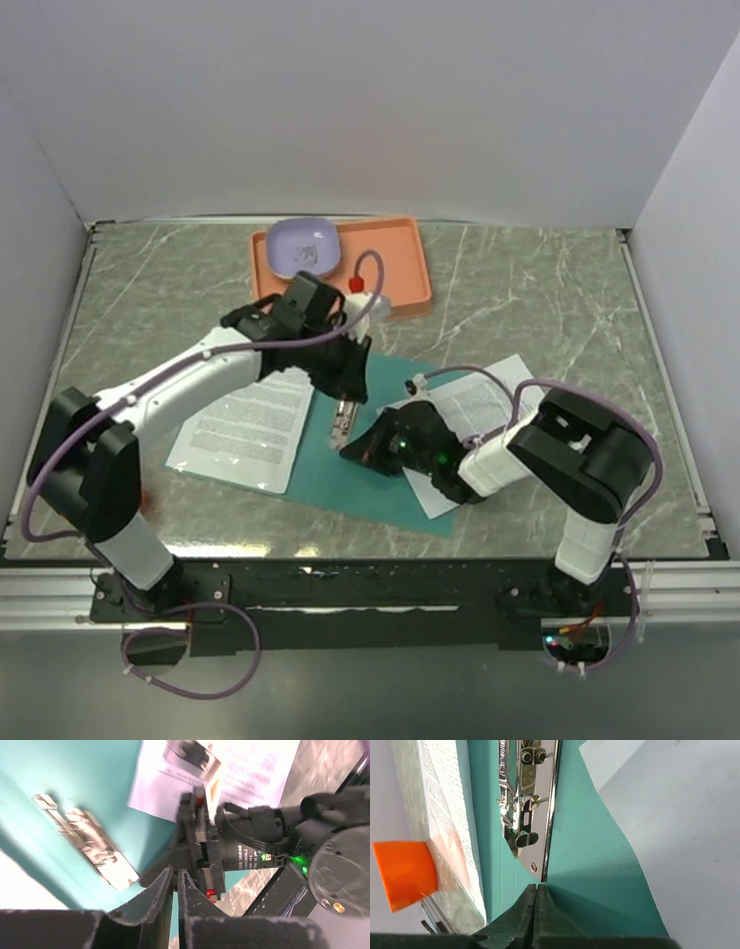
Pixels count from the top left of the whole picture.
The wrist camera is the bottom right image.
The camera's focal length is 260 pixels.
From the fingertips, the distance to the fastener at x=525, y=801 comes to 0.053 meters.
